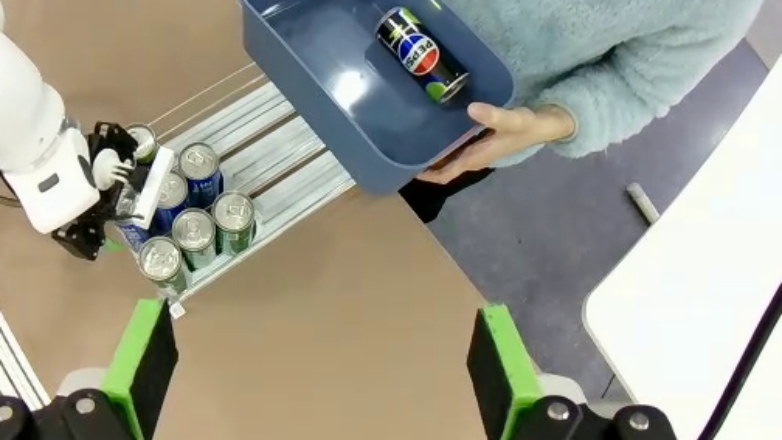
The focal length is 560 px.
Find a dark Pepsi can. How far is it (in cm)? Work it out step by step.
Position in the image: (401, 31)
Opposite edges: (387, 16), (455, 92)
Apparent span = √((455 - 387)² + (92 - 16)²) = 102 px
True span ≈ 13.0 cm
Distance from the camera = focal length × true span / apparent span = 560 × 13.0 / 102 = 71.4 cm
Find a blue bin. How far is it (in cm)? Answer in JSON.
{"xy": [311, 30], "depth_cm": 73.0}
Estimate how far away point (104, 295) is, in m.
0.736
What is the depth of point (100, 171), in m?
0.488
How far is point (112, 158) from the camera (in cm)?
49.7
